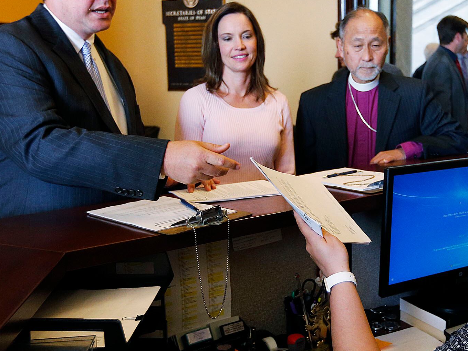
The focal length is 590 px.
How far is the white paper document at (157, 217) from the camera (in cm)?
116.4
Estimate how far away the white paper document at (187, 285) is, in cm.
135.1
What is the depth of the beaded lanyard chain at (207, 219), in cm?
139.5
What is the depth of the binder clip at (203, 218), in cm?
108.8
